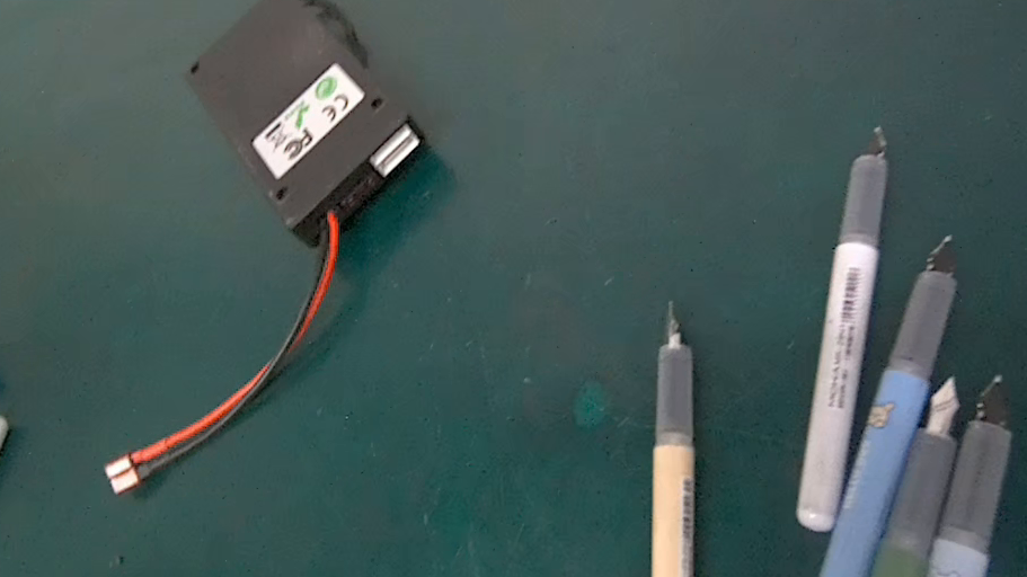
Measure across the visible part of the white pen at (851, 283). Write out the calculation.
Real size: about 12.7 cm
Opposite edges: (815, 529), (874, 131)
Apparent size = sqrt((874 - 815)^2 + (529 - 131)^2) = 402 px
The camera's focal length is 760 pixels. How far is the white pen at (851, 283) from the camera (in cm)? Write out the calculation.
Distance from the camera = focal length * real size / apparent size = 760 * 12.7 / 402 = 24.0 cm
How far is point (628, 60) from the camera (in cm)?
31.4
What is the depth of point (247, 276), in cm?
34.5
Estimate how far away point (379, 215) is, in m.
0.329
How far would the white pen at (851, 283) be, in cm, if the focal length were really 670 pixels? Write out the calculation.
Distance from the camera = focal length * real size / apparent size = 670 * 12.7 / 402 = 21.2 cm
